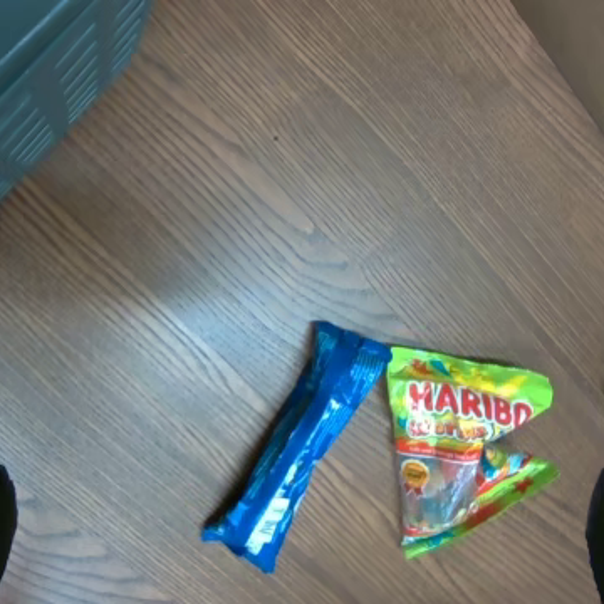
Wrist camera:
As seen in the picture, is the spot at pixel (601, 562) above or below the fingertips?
Below.
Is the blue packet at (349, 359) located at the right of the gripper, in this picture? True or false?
True.
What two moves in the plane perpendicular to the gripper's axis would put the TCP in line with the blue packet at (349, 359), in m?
Right by 0.039 meters / down by 0.135 meters.
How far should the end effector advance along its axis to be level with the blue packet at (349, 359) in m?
0.261 meters.
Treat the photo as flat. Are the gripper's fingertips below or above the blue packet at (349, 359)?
Below.
